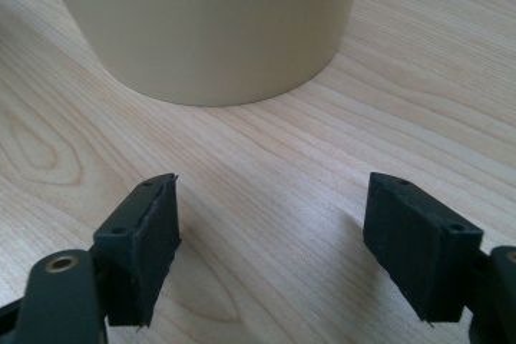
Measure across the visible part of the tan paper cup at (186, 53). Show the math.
Actual span: about 10.8 cm
Edges: (95, 53), (334, 53)
Span in pixels = 334 - 95 = 239 px
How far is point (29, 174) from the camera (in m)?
0.118
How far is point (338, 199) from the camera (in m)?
0.113
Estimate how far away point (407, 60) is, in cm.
15.1
